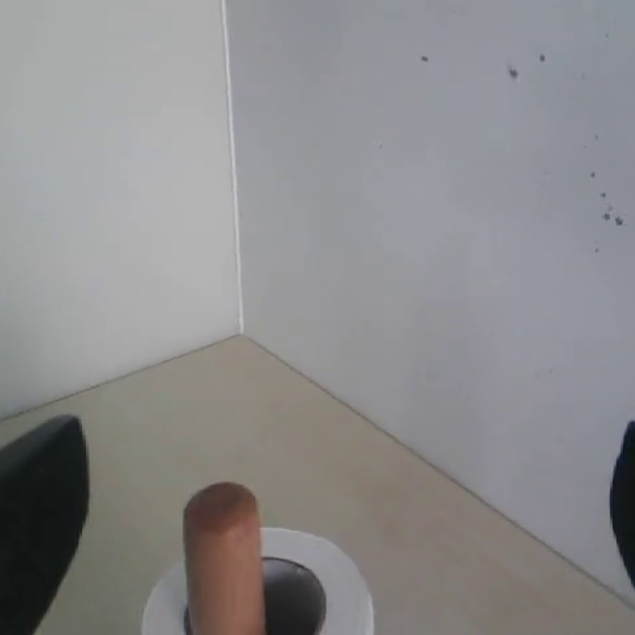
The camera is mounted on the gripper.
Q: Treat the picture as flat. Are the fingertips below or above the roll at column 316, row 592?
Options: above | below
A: above
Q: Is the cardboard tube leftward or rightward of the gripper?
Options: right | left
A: left
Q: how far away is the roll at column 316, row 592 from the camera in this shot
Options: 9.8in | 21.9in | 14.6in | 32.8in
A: 9.8in
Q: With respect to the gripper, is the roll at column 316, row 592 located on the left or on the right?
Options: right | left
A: left
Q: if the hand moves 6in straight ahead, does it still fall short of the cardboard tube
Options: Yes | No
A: No
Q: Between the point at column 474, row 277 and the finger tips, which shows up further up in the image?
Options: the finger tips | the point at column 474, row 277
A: the point at column 474, row 277
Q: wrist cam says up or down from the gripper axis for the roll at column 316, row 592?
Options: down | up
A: down
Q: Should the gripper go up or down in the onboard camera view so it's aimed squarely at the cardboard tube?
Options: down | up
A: down
